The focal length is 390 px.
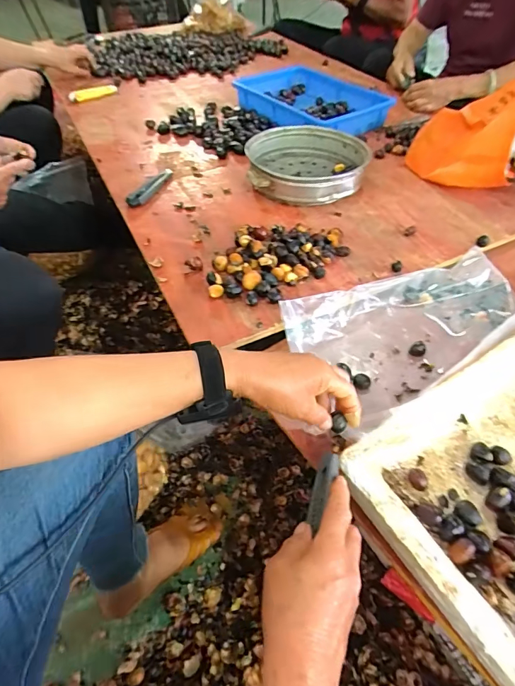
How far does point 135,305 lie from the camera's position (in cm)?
106.1

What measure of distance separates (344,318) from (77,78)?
4.364ft

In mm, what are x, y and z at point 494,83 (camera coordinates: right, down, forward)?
(635, -697, 1056)

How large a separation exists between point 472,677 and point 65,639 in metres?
0.654

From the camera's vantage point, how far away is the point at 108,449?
1.323ft

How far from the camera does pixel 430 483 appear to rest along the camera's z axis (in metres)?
0.421

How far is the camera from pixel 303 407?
0.383m

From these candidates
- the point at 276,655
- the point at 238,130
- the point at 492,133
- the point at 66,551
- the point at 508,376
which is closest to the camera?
the point at 276,655

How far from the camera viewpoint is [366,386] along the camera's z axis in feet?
1.703

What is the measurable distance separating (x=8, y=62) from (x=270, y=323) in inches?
53.94

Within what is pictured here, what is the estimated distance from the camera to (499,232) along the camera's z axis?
0.689 metres

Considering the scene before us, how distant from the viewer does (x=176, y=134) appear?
3.244 ft

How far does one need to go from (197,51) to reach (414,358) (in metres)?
1.511

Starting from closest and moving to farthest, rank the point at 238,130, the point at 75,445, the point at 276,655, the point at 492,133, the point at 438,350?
1. the point at 276,655
2. the point at 75,445
3. the point at 438,350
4. the point at 492,133
5. the point at 238,130

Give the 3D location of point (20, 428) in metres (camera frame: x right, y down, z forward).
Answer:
(-0.183, 0.066, 0.304)

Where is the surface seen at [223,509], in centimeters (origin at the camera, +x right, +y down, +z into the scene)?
(-6.6, 32.8, 77.6)

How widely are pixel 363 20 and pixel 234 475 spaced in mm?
1849

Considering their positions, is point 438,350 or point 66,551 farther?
point 438,350

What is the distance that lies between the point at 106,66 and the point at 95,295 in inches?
33.00

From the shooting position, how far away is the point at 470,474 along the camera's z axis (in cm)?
42.3

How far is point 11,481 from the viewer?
345 millimetres

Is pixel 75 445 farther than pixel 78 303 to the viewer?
No

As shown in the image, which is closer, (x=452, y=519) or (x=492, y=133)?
(x=452, y=519)
